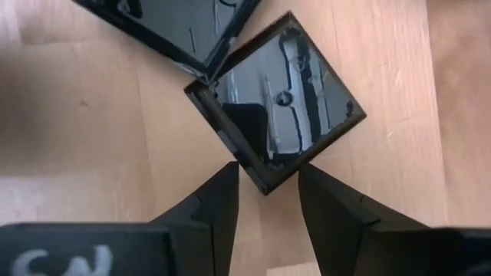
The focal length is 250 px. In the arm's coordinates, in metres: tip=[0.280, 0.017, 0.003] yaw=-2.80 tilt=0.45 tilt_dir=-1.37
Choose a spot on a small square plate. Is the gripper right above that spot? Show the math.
Small square plate: at (277, 115)
Spot straight below the gripper: (265, 178)
Error right in the picture ≈ 0.005 m
Error up in the picture ≈ 0.029 m
Picture right, in the arm's axes = (cos(yaw), sin(yaw)) = (cos(-2.80), sin(-2.80)) = (-0.942, -0.335)
Picture up, in the arm's axes = (-sin(yaw), cos(yaw)) = (0.335, -0.942)
Move = error right * picture right + error up * picture up = 0.005 * (-0.942, -0.335) + 0.029 * (0.335, -0.942) = (0.005, -0.029) m
Goal = tip + move = (0.280, 0.017) + (0.005, -0.029) = (0.285, -0.012) m
Distance to move = sqrt(0.005^2 + (-0.029)^2) = 0.029 m
Lined up (within 0.02 m)? 0.029 >= 0.02, so no
